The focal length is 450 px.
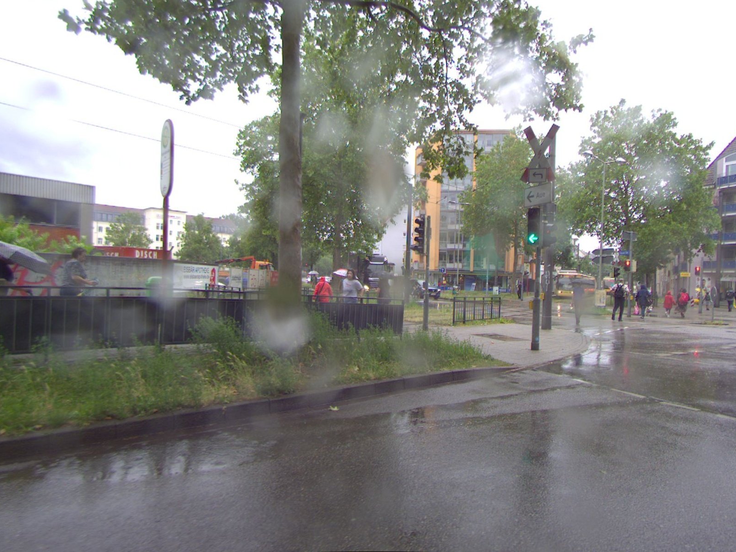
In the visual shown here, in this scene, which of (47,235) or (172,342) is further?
(47,235)

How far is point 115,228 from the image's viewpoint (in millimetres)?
55321

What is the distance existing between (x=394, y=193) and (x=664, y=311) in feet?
57.4

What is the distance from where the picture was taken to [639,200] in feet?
113

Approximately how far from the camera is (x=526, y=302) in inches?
411

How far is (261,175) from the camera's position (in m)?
26.0

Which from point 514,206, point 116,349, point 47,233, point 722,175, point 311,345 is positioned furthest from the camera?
point 722,175

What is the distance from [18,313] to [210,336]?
2.48 m

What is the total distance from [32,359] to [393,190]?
92.3ft

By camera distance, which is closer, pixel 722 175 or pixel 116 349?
pixel 116 349

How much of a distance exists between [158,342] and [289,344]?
70.3 inches

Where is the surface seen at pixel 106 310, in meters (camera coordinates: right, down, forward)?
(-3.82, 0.49, 6.68)

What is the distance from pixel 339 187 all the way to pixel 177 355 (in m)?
20.5

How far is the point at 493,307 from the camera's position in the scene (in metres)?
18.5

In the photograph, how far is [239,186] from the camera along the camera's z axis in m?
26.9

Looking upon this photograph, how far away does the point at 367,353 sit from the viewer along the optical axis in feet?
23.9

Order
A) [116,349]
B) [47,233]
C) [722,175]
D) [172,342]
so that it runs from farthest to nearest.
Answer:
[722,175] → [47,233] → [172,342] → [116,349]

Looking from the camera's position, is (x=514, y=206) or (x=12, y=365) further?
(x=514, y=206)

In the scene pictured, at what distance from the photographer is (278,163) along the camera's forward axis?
6.91m

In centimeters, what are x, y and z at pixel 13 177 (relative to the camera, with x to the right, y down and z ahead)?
(-1453, -389, 1892)

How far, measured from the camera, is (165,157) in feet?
23.1

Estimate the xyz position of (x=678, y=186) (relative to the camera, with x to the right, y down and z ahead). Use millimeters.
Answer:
(23929, -6629, 34493)

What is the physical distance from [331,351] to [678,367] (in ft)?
19.9
